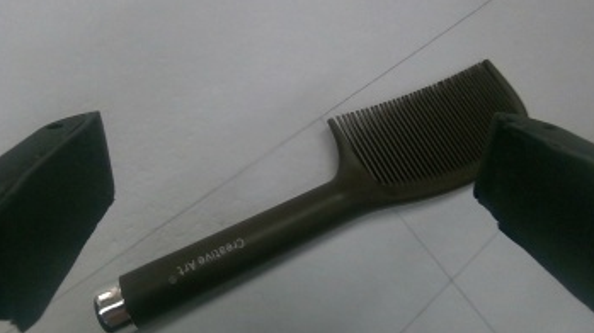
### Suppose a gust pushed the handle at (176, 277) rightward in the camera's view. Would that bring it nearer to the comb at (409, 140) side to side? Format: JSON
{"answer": "yes"}

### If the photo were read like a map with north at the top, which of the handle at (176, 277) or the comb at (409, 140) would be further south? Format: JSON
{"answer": "the handle"}

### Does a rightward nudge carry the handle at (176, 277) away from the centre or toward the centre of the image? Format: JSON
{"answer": "toward the centre"}

